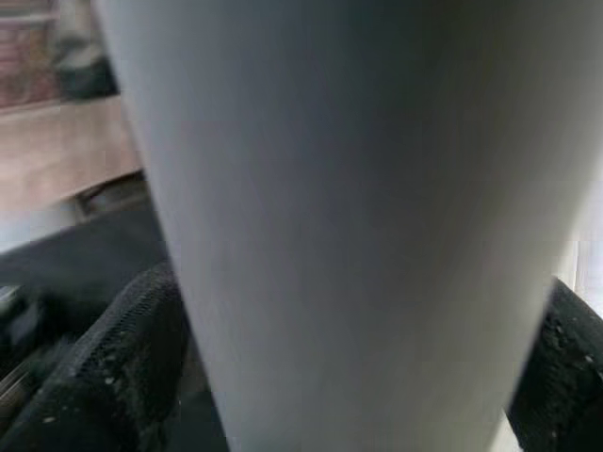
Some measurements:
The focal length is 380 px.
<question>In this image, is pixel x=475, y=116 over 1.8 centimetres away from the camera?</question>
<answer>Yep.</answer>
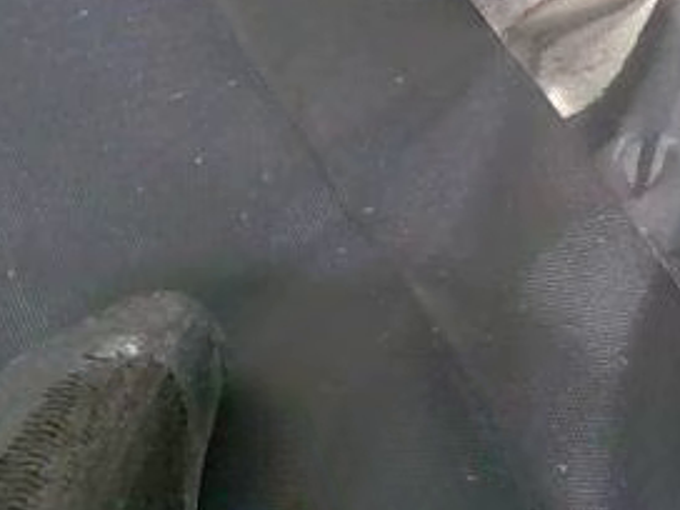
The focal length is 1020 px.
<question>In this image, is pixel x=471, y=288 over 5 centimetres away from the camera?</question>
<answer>Yep.</answer>
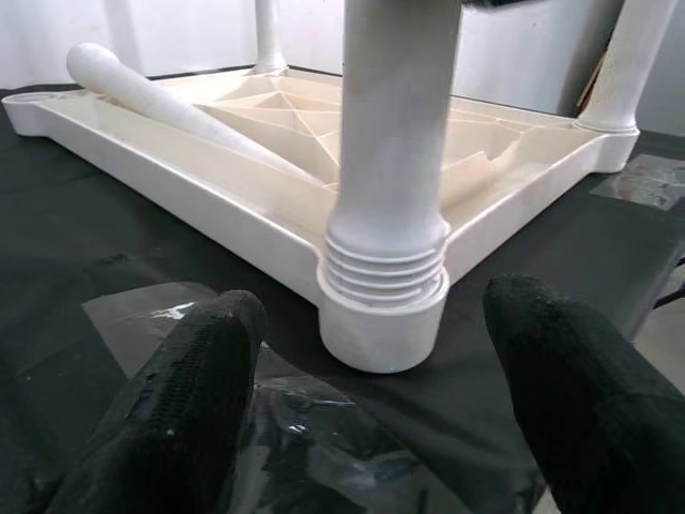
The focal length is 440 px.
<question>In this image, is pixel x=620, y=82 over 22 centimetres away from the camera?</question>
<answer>Yep.</answer>
